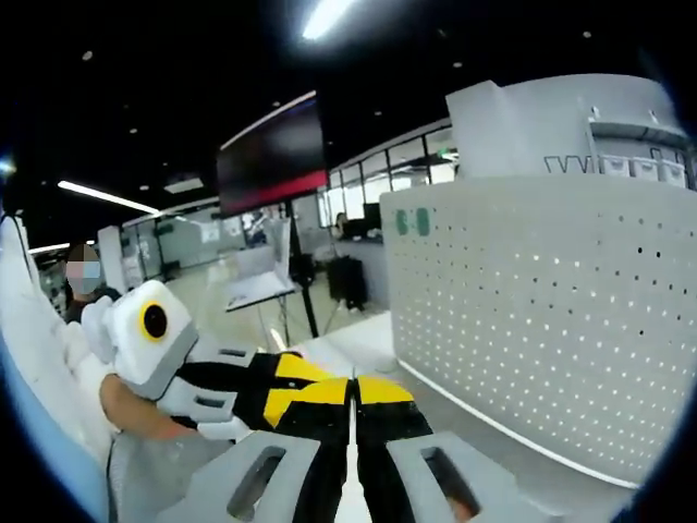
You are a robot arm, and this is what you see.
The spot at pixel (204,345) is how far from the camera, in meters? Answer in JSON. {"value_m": 0.149}
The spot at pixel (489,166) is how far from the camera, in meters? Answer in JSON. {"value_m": 2.073}
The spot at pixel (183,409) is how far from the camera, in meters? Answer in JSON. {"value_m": 0.096}
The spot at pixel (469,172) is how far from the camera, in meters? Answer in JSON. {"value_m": 2.305}
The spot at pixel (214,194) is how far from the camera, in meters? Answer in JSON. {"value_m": 4.504}
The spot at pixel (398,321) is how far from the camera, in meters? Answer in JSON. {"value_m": 0.467}
